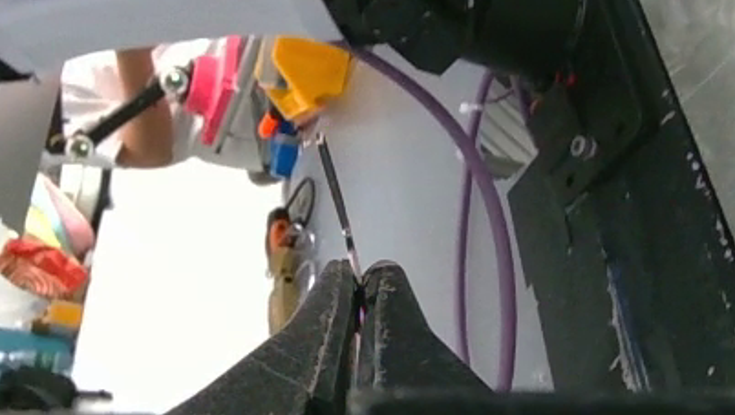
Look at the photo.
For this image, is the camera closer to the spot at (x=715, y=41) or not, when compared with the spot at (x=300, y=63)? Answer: Yes
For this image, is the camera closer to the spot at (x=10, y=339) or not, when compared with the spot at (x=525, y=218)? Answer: No
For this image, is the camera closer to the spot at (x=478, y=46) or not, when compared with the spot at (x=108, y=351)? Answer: Yes
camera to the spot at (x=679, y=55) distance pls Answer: Its depth is about 13.8 inches.
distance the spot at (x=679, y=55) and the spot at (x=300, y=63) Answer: Looks like 20.0 inches.
